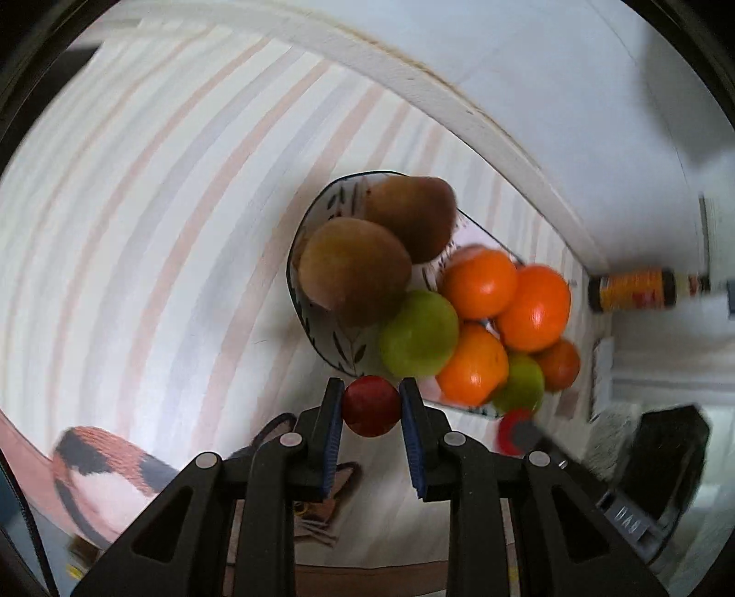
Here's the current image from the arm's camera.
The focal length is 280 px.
The point at 531,143 is how far from the point at 507,462?
a. 107 millimetres
b. 187 millimetres
c. 325 millimetres
c
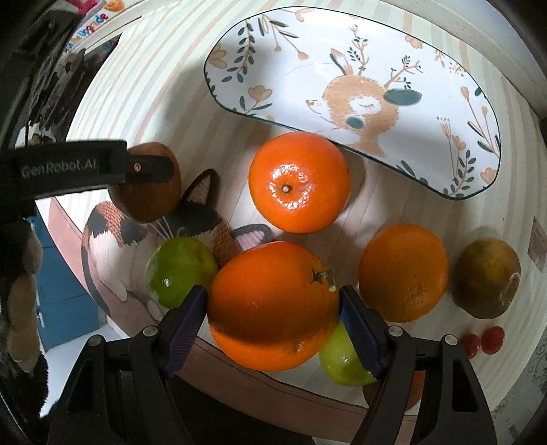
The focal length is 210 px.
The point at 338,285 is how far from the point at 210,370?
a. 157 millimetres
b. 236 millimetres
a
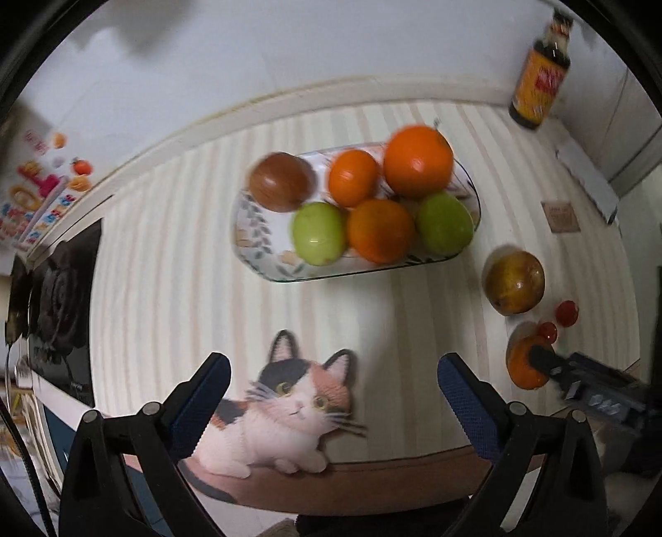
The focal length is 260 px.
The point at 367,228 is how far from the point at 376,494?
a. 277 millimetres
b. 404 millimetres
a
